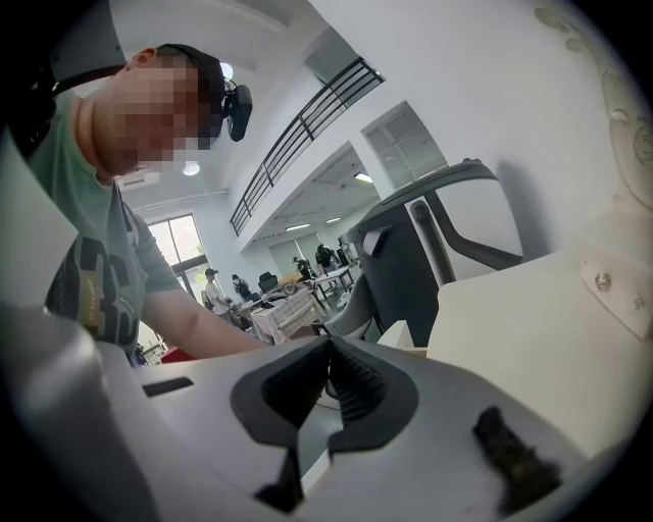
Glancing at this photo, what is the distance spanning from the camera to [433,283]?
0.494 metres

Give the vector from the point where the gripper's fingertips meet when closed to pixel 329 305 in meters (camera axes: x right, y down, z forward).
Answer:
(-0.010, 0.885, 3.082)

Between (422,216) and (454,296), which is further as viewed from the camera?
(422,216)

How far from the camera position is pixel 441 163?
334.5 cm

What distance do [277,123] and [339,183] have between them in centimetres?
209.0

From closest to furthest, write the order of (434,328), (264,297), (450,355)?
(450,355)
(434,328)
(264,297)

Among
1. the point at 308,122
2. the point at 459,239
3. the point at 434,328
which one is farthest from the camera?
the point at 308,122

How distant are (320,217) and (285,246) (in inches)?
69.63

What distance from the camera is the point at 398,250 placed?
53.9 cm

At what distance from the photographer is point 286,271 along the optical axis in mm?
5741

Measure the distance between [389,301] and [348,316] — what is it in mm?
247

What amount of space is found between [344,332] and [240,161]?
5.195m

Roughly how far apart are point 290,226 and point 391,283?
5.057m

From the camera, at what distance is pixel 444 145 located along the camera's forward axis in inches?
46.21

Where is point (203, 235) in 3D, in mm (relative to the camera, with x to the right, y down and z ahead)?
(-4226, -879, 4272)

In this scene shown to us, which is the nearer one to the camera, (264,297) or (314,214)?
(264,297)

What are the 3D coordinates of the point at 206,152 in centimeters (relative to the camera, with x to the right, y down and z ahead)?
(-338.1, -299.2, 301.6)

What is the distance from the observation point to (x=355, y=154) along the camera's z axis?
2.665 meters

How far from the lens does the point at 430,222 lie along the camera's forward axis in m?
0.448

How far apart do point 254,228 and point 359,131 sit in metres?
3.636

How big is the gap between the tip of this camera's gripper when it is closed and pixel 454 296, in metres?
0.352

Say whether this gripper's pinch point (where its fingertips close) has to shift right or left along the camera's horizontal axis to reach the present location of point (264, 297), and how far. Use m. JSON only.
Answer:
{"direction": "left", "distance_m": 0.818}

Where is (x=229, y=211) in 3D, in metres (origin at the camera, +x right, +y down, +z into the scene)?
(-3.731, -1.843, 4.965)

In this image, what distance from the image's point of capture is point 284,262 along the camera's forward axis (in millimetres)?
5735

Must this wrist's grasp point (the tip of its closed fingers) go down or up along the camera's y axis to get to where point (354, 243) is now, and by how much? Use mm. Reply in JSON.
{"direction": "up", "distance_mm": 134}

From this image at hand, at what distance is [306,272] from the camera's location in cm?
511.3

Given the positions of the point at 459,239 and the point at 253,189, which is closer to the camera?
the point at 459,239
